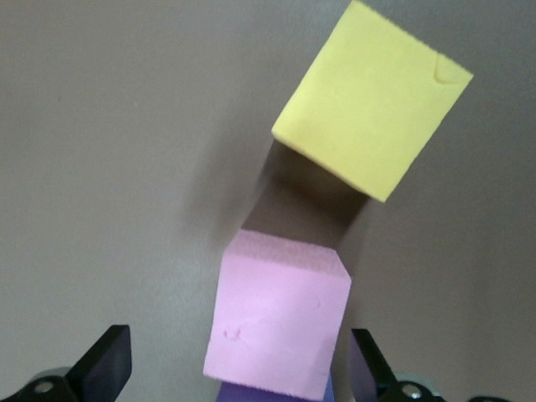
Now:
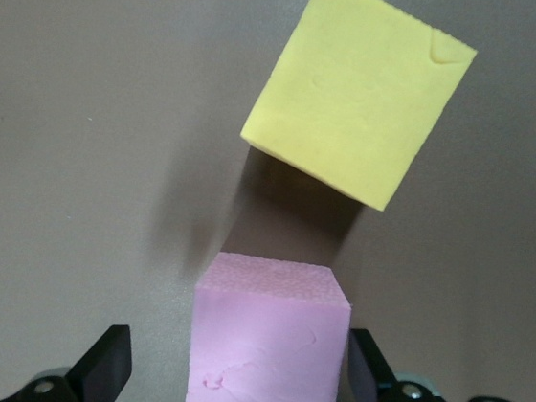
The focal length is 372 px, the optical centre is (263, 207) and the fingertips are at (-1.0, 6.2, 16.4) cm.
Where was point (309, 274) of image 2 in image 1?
[317, 253]
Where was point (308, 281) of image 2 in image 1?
[316, 258]
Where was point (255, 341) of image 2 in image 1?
[269, 302]
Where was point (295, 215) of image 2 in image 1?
[309, 203]
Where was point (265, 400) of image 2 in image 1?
[274, 352]
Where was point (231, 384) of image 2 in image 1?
[246, 336]
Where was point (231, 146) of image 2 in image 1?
[257, 138]
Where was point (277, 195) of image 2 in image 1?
[295, 184]
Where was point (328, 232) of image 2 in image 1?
[337, 219]
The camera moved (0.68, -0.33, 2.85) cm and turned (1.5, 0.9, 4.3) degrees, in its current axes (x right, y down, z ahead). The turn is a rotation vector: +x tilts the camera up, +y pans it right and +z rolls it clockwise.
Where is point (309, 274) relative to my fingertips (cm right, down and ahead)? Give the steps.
Match in image 1: (317, 253)
Lens distortion: small
Corrected for the turn = (317, 253) rotated by (-1.5, -0.9, -4.3) degrees = (315, 259)
Parallax in y = 259 - 274 = -15 px
Pixels from centre = 259 - 207 = 52 px
Depth = (focal length × move down - pixels from centre × move ahead) / parallax = (372 × (-0.33) - 52 × 2.85) / (-15) = (-122.76 - 148.2) / (-15) = -270.96 / (-15) = 18.1 cm
Right of the camera = (x - centre x) × depth / focal length = (309 - 263) × 18.1 / 372 = 2.2 cm
Down from the camera = (y - centre y) × depth / focal length = (274 - 207) × 18.1 / 372 = 3.3 cm
From the fingertips = (right, down, depth) - fingertips = (2.2, 3.3, 18.1) - (-1.0, 6.2, 16.4) = (3.2, -2.9, 1.7) cm
Would closing now pinch that exact spot? no
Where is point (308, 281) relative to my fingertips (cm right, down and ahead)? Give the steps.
Match in image 1: (316, 258)
Lens distortion: small
Corrected for the turn = (316, 258) rotated by (-1.5, -0.9, -4.3) degrees = (314, 264)
Parallax in y = 264 - 281 = -17 px
Pixels from centre = 264 - 207 = 57 px
Depth = (focal length × move down - pixels from centre × move ahead) / parallax = (372 × (-0.33) - 57 × 2.85) / (-17) = (-122.76 - 162.45) / (-17) = -285.21 / (-17) = 16.8 cm
Right of the camera = (x - centre x) × depth / focal length = (308 - 263) × 16.8 / 372 = 2.0 cm
Down from the camera = (y - centre y) × depth / focal length = (281 - 207) × 16.8 / 372 = 3.3 cm
From the fingertips = (right, down, depth) - fingertips = (2.0, 3.3, 16.8) - (-1.0, 6.2, 16.4) = (3.0, -2.9, 0.4) cm
Would closing now pinch that exact spot? no
